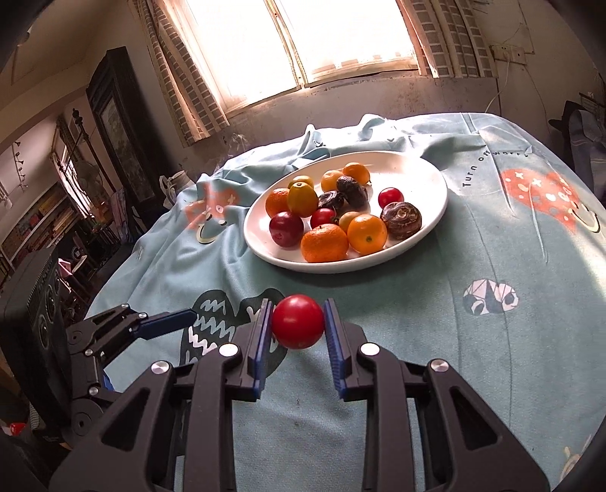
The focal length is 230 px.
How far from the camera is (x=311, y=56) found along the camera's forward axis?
0.791m

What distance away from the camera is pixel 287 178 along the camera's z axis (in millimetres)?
369

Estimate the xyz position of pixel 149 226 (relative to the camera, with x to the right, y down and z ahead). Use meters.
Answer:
(-1.310, -0.179, 1.722)

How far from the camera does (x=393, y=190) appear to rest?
0.782 ft

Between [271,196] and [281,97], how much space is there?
0.955m

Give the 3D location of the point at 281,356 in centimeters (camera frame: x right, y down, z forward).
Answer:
(-1.5, 9.0, 17.6)

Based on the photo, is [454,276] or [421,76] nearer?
[454,276]

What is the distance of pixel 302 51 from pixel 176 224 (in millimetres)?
955

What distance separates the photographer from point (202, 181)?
462 mm

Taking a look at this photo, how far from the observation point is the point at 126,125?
3.580 ft

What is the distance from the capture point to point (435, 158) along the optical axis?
29.3cm

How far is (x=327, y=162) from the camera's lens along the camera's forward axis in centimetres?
37.1

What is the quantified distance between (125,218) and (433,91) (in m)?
2.244

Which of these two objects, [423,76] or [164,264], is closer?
[164,264]

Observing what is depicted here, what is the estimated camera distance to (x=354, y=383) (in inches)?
2.52

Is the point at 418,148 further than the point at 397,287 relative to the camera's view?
Yes

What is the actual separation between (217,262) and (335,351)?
25.3 cm

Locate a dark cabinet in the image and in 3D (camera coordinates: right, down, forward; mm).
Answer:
(117, 124), at (-1320, -883, 1111)

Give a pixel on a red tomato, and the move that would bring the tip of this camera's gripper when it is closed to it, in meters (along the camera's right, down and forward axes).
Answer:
(298, 322), offset (-0.002, 0.001, -0.016)

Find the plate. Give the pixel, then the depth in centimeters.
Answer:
[424,178], 26.3 centimeters
